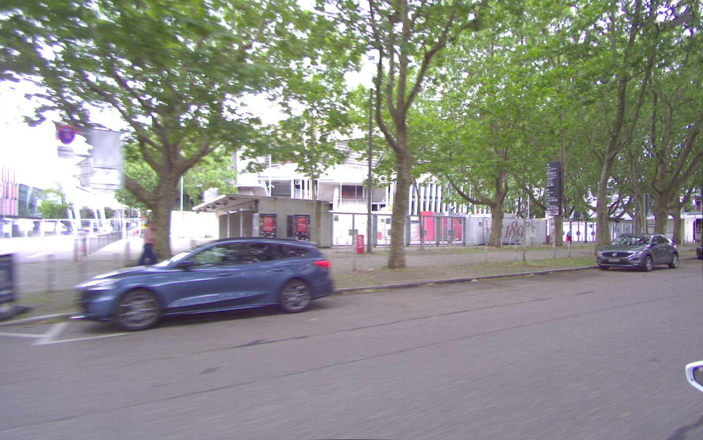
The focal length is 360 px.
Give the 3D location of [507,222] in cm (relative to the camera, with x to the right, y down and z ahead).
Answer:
(1548, 1, 3648)

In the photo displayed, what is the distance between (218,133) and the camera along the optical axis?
9988 mm

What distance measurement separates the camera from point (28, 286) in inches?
366

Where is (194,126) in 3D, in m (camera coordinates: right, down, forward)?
(-5.08, -2.94, 11.50)

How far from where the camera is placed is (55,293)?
27.9ft

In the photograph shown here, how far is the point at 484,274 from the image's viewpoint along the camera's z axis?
505 inches

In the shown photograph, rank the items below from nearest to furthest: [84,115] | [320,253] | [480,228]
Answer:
1. [320,253]
2. [84,115]
3. [480,228]

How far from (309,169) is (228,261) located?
523 inches

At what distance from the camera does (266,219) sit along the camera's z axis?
22.5m

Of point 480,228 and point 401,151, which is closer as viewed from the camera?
point 401,151

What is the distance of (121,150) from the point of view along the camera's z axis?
7876mm

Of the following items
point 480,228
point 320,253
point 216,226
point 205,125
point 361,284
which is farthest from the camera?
point 216,226

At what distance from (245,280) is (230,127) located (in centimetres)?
441

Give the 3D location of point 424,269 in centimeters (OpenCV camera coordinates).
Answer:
(248, 159, 1277)

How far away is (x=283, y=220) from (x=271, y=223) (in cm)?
182

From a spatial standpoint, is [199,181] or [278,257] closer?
[278,257]

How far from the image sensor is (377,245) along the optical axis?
25.6 metres

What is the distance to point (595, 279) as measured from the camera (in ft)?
36.6

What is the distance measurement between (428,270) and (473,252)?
348 inches

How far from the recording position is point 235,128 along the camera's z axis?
30.6ft

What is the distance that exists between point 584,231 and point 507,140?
4227cm

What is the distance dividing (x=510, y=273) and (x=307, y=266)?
8.96 meters

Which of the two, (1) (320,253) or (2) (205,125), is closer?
(1) (320,253)
